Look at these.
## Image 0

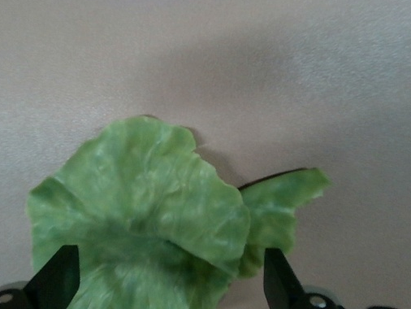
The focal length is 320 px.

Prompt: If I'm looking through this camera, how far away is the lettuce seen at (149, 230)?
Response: about 15.7 cm

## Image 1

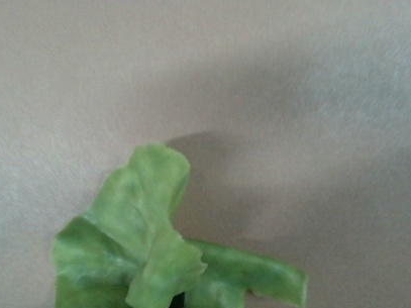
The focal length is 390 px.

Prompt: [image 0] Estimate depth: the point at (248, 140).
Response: about 16.0 cm

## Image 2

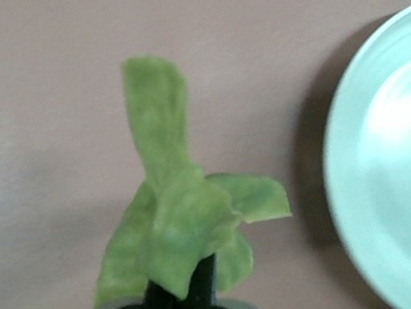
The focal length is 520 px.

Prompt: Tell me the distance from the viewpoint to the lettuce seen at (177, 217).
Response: about 14.6 cm

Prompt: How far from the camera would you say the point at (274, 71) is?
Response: about 30.4 cm

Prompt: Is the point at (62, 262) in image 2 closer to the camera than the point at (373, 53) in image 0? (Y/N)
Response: N

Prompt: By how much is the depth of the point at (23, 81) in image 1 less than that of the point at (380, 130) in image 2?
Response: 14.7 cm

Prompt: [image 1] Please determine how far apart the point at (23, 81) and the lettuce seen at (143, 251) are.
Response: about 8.3 cm

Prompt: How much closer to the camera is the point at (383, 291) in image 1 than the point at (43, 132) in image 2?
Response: 12.6 cm

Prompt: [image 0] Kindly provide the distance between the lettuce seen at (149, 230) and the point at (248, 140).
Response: about 6.7 cm

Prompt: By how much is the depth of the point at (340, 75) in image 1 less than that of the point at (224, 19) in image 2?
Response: 14.0 cm

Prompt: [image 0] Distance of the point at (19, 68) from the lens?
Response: about 15.0 cm

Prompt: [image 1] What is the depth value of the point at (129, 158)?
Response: about 15.2 cm

